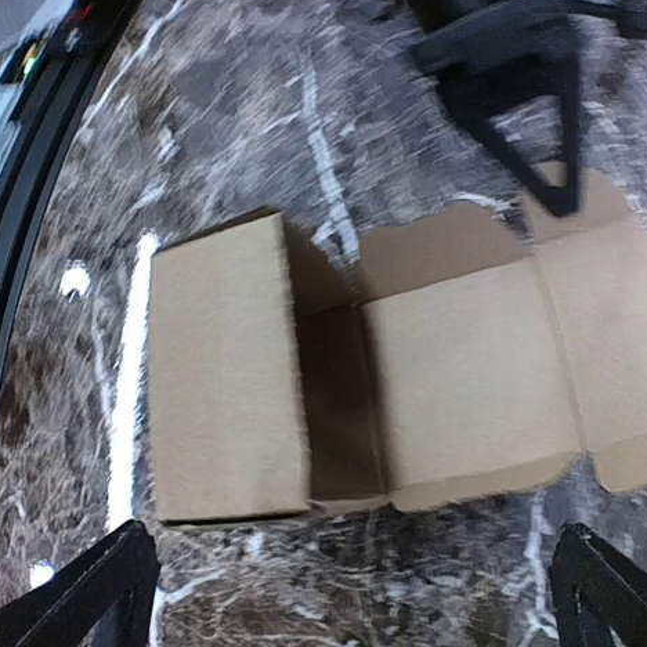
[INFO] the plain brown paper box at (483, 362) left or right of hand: right
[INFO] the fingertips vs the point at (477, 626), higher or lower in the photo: higher
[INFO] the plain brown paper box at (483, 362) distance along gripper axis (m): 0.13
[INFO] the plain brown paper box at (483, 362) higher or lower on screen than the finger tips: higher
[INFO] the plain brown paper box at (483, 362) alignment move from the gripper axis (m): 0.06 right / 0.03 down
